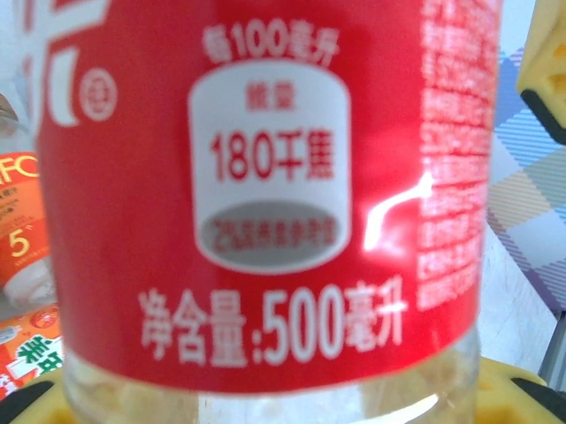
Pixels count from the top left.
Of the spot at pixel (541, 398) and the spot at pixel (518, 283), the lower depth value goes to the spot at pixel (541, 398).
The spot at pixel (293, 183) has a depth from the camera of 2 inches.
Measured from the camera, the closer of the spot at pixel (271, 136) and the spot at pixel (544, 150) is the spot at pixel (271, 136).
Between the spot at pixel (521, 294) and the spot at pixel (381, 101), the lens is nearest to the spot at pixel (381, 101).
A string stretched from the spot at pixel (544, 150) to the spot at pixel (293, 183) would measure 28 inches.
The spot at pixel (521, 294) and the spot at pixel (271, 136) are 26 inches apart.
